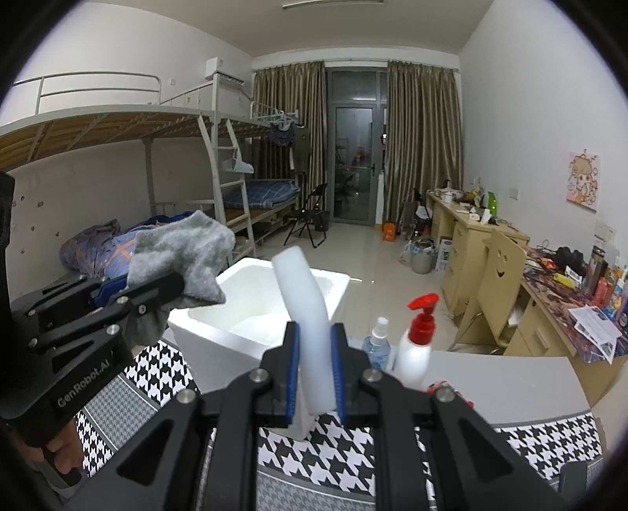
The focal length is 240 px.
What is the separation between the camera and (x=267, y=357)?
0.299 ft

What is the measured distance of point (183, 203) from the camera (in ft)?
6.460

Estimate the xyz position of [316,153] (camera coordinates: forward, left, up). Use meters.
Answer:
(3.402, -0.024, 1.748)

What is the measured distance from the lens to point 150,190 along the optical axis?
6.566 ft

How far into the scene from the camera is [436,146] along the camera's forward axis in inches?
112.53

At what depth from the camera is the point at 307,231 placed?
137.06 inches

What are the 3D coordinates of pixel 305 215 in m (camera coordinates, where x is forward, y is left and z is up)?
(2.986, 0.108, 0.661)

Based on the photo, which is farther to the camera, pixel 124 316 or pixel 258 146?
pixel 258 146

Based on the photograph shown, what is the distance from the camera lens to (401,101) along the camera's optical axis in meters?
2.722

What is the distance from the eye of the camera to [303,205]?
3.729 meters

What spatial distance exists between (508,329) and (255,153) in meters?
4.050

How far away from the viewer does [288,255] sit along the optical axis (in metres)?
0.155

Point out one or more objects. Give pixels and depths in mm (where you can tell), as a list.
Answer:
- foam box (220, 330): 220 mm
- white foam tube (304, 295): 134 mm
- counter (510, 377)

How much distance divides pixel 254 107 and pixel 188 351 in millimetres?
4119

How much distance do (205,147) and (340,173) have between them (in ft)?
6.861

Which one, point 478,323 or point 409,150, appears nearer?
point 478,323

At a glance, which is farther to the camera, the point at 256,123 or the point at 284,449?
the point at 256,123

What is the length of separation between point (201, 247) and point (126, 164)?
8.191ft
